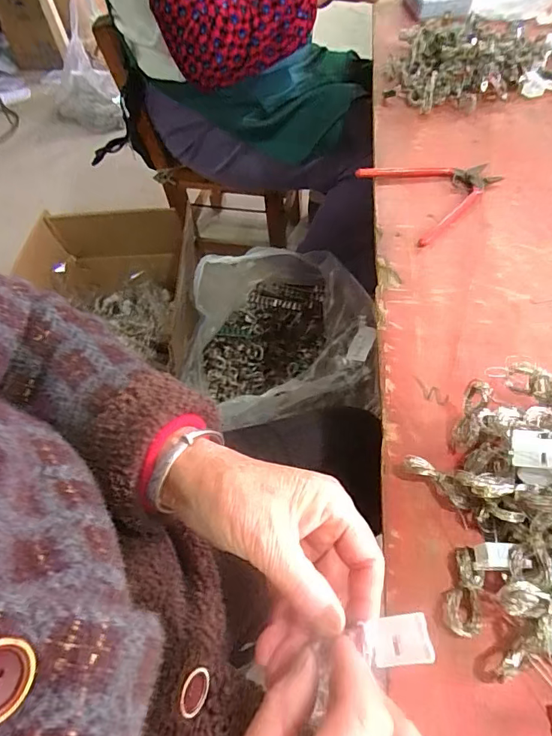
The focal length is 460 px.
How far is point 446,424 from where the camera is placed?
0.340m

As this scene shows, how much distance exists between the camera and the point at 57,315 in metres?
0.339

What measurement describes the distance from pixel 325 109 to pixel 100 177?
1.184 metres

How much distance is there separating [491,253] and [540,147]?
21.1 centimetres

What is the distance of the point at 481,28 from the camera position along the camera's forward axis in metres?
0.622

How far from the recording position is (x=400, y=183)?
506mm

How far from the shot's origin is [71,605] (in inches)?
6.45

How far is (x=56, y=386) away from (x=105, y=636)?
0.170 meters

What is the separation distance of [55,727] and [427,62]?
803mm

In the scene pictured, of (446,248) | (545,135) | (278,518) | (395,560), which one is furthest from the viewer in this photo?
(545,135)

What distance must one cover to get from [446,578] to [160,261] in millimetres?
889

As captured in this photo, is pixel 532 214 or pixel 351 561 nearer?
pixel 351 561

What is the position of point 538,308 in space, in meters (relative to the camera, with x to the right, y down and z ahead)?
(0.227, -0.052, 0.391)

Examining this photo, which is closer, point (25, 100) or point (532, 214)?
point (532, 214)

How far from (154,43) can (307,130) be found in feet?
0.951

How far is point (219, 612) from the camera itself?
32.2 cm

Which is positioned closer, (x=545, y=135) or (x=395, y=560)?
(x=395, y=560)

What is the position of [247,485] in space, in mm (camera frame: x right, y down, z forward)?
(-15, 61, 246)

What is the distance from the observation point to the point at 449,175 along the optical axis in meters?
0.504

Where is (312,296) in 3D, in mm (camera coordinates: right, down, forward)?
(73, -144, 906)

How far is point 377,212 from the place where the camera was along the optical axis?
0.476m

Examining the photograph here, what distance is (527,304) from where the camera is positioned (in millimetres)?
395

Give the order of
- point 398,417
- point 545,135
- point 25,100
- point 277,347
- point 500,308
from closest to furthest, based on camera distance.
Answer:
point 398,417
point 500,308
point 545,135
point 277,347
point 25,100
